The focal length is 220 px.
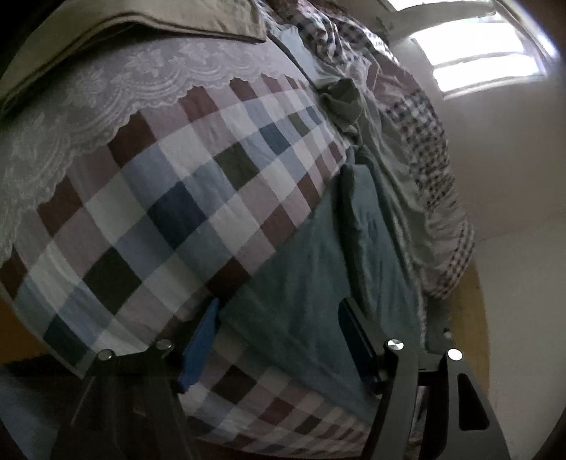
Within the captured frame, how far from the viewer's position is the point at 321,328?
0.153 metres

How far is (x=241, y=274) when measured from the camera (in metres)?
0.120

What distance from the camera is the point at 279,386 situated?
0.139 meters

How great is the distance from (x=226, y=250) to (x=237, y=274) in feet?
0.048

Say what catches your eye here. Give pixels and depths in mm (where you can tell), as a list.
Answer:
- checked bedsheet (169, 197): 95 mm
- folded khaki cloth (141, 21)

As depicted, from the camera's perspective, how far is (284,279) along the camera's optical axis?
0.137 m

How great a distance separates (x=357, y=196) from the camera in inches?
7.92

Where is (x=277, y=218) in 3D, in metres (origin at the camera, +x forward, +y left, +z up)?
(0.139, 0.001, 0.017)

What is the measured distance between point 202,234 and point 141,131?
64 millimetres

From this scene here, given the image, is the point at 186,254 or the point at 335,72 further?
the point at 335,72

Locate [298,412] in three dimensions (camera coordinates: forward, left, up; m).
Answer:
(0.146, -0.017, -0.144)

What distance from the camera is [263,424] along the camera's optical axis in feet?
0.421

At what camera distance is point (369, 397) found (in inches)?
7.91

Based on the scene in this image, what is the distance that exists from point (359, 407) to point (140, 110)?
1.087 feet

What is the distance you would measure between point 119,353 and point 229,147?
0.131 metres

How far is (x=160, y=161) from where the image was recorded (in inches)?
3.57

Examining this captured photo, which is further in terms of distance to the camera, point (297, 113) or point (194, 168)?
point (297, 113)

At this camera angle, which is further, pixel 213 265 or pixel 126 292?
pixel 213 265
